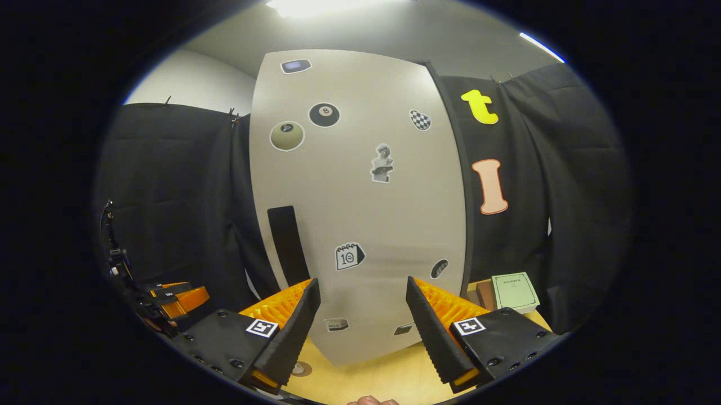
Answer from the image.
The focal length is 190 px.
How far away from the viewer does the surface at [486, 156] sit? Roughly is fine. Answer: Estimated at 75 centimetres.
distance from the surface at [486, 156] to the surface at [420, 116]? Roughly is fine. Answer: Roughly 72 centimetres.
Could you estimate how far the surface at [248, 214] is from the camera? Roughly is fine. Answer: Its depth is about 77 centimetres.
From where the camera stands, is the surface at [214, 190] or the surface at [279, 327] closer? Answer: The surface at [279, 327] is the nearer one.
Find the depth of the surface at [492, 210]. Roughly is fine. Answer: Looks like 75 centimetres.
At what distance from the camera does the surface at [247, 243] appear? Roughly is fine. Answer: I'd estimate 78 centimetres.
